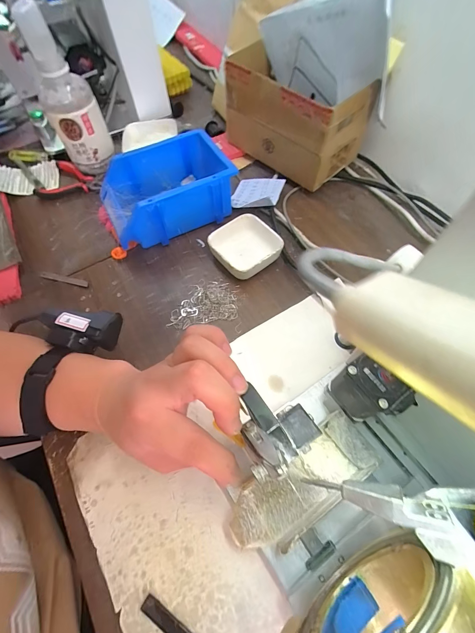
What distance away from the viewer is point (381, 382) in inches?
8.75

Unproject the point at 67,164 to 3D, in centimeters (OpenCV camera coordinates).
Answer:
(-30.0, -26.8, 51.8)

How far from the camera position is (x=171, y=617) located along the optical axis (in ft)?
0.788

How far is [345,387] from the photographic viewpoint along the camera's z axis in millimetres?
241

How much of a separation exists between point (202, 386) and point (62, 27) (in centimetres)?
76.4

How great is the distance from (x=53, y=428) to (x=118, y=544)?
12.2cm

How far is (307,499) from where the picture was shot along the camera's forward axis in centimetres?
26.3

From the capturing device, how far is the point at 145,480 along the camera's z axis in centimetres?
29.2

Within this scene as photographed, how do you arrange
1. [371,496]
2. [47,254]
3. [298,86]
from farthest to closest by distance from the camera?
[298,86]
[47,254]
[371,496]

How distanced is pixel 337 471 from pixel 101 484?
22.7 cm

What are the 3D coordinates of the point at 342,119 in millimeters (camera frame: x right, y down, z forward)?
(139, -262, 389)

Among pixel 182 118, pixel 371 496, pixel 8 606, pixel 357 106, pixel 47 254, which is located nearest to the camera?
pixel 371 496

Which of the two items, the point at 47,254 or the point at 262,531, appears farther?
the point at 47,254

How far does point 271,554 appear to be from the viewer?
249 mm

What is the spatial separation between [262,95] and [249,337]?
1.153ft

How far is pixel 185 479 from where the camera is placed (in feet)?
0.960

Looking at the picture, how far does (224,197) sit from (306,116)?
5.83 inches

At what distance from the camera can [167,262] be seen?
0.425 meters

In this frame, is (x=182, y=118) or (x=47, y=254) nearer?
(x=47, y=254)

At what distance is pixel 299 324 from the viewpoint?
0.367m

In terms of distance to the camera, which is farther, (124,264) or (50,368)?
(124,264)

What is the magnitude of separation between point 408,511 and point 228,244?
35.5cm

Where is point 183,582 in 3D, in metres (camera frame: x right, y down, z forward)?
(-0.048, 0.232, 0.256)
